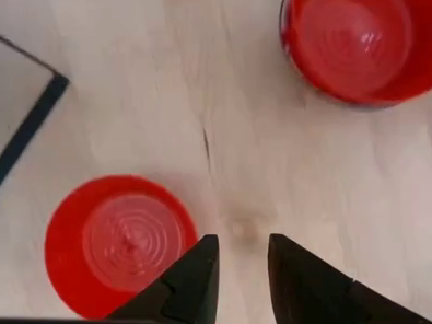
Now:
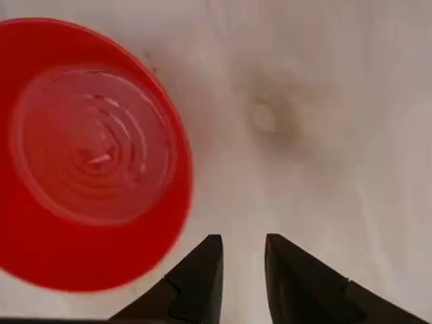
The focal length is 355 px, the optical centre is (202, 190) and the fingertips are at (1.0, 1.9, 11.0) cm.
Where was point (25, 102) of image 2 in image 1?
[97, 213]
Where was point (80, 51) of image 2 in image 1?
[137, 187]
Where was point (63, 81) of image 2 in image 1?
[123, 202]
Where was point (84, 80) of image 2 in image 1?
[135, 202]
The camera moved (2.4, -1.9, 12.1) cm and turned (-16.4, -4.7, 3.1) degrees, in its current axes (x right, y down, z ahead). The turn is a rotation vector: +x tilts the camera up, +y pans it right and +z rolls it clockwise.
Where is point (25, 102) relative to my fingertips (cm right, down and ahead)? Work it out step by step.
Match in image 1: (97, 213)
Lens distortion: small
Corrected for the turn = (97, 213) rotated by (16.4, 4.7, -3.1) degrees = (125, 116)
Shift in x = 125 - 25 = 100 px
Pixels from centre = 125 - 202 = -77 px
Depth = (focal length * move right - pixels from centre * move ahead) / shift = (355 * 2.4 - (-77) * 12.1) / 100 = (852 - (-931.7)) / 100 = 1783.7 / 100 = 17.8 cm
Right of the camera = (x - centre x) * depth / focal length = (25 - 202) * 17.8 / 355 = -8.9 cm
Down from the camera = (y - centre y) * depth / focal length = (102 - 190) * 17.8 / 355 = -4.4 cm
From the fingertips = (right, down, depth) - fingertips = (-8.9, -4.4, 17.8) - (1.0, 1.9, 11.0) = (-9.9, -6.3, 6.8) cm
Between the fingers? no
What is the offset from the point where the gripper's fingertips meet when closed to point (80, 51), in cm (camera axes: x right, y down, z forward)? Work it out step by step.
Match in image 1: (137, 187)
Lens distortion: small
Corrected for the turn = (137, 187) rotated by (16.4, 4.7, -3.1) degrees = (162, 86)
Shift in x = 162 - 80 = 82 px
Pixels from centre = 162 - 202 = -40 px
Depth = (focal length * move right - pixels from centre * move ahead) / shift = (355 * 2.4 - (-40) * 12.1) / 82 = (852 - (-484)) / 82 = 1336 / 82 = 16.3 cm
Right of the camera = (x - centre x) * depth / focal length = (80 - 202) * 16.3 / 355 = -5.6 cm
Down from the camera = (y - centre y) * depth / focal length = (51 - 190) * 16.3 / 355 = -6.4 cm
From the fingertips = (right, down, depth) - fingertips = (-5.6, -6.4, 16.3) - (1.0, 1.9, 11.0) = (-6.6, -8.3, 5.3) cm
Between the fingers? no
